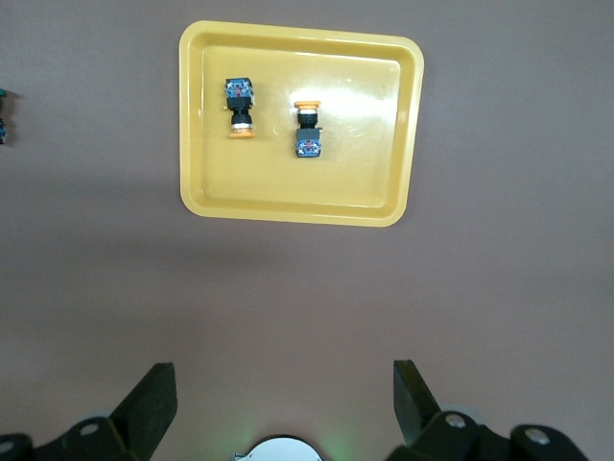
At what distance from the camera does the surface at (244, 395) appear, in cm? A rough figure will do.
65cm
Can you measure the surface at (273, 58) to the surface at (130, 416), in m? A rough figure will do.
0.51m
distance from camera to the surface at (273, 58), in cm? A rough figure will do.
52cm
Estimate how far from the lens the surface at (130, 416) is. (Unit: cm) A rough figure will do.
11cm
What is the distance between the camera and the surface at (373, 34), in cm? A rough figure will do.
52cm
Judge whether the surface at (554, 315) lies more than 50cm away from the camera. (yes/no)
yes
